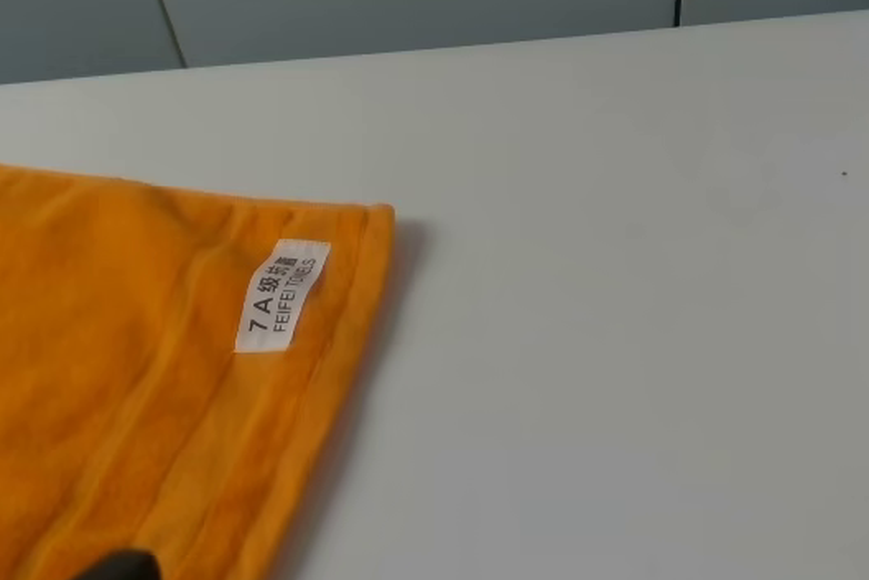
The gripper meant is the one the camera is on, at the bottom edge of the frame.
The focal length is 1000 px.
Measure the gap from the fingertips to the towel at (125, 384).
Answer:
39.4 centimetres
